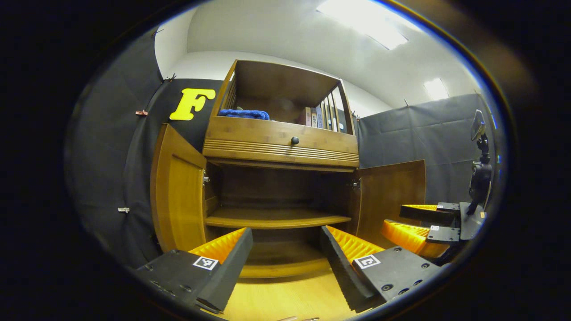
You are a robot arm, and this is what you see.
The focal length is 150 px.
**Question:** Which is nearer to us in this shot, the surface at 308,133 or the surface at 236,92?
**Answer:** The surface at 308,133.

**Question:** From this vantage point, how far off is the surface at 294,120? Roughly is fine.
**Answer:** 37 in.

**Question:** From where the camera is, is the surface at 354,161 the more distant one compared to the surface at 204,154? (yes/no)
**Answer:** Yes.

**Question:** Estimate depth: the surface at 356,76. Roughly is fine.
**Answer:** 69 in.

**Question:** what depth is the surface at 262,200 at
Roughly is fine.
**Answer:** 29 in.

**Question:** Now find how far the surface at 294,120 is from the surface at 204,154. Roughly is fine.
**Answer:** 28 in.

